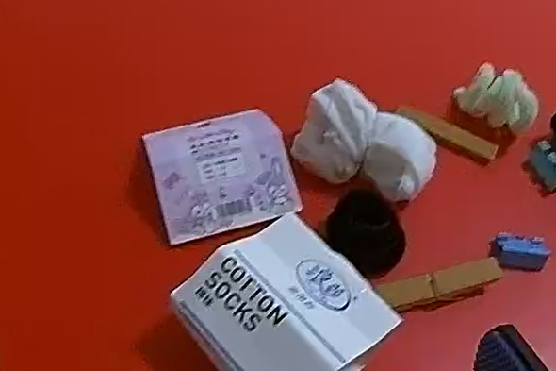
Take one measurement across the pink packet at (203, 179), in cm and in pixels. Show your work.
Physical size ≈ 6.4 cm
Edges: (156, 192), (287, 157)
Apparent size = √((287 − 156)² + (192 − 157)²) = 136 px
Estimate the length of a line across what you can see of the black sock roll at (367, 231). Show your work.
Physical size ≈ 4.0 cm
Edges: (335, 203), (401, 260)
Apparent size = √((401 − 335)² + (260 − 203)²) = 87 px
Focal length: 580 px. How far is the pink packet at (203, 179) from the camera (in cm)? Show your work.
Depth = focal length × physical size ÷ apparent size = 580 × 6.4 ÷ 136 = 27.3 cm
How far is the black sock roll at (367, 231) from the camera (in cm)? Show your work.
Depth = focal length × physical size ÷ apparent size = 580 × 4.0 ÷ 87 = 26.7 cm
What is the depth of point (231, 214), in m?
0.268
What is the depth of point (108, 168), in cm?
29.5
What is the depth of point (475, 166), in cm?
29.3
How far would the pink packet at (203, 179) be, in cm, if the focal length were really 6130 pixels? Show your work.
Depth = focal length × physical size ÷ apparent size = 6130 × 6.4 ÷ 136 = 288.5 cm
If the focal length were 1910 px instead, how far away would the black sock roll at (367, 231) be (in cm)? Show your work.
Depth = focal length × physical size ÷ apparent size = 1910 × 4.0 ÷ 87 = 87.8 cm
